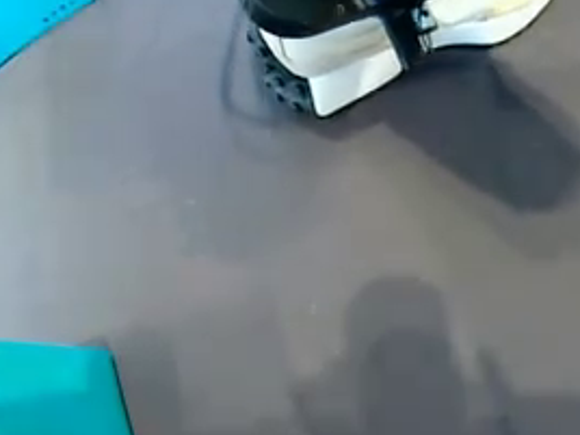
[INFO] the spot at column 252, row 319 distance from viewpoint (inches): 12.4
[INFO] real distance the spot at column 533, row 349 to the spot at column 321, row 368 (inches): 5.7
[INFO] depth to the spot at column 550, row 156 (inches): 11.7
